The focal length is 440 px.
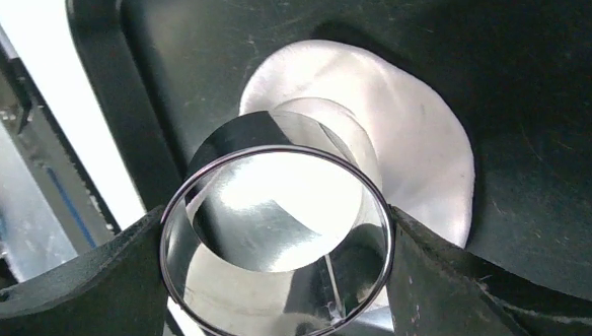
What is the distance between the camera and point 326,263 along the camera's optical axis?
0.512 feet

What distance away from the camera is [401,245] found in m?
0.124

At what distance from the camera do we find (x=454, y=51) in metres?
0.135

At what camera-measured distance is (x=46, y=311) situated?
0.064m

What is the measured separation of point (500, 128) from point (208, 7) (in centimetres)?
13.4

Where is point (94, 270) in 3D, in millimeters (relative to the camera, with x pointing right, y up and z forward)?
(-41, -21, 88)

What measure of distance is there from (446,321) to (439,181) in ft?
0.215

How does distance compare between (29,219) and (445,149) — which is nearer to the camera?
(445,149)

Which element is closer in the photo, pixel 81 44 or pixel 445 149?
pixel 445 149

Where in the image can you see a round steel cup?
(279, 259)

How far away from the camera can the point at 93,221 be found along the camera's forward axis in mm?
403

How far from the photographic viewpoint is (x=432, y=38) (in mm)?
137

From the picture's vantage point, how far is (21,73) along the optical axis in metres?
0.381

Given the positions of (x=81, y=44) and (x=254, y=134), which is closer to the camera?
(x=254, y=134)

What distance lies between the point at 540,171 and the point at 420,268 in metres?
0.054

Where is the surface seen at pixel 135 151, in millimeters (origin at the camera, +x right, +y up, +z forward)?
(-96, 10, 257)

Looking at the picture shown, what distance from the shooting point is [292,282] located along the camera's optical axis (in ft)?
0.506

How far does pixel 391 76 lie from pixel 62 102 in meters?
0.305
